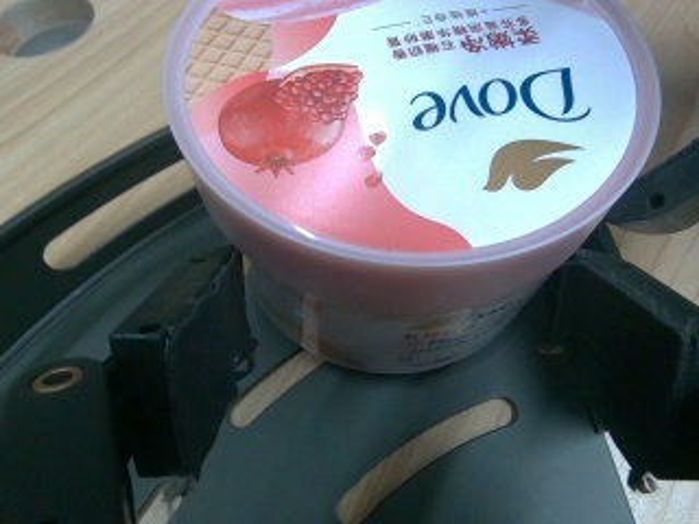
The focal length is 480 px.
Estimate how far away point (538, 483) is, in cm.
12.6
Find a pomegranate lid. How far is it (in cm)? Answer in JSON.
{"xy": [437, 129], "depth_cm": 7.5}
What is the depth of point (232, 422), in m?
0.136
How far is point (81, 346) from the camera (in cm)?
14.7
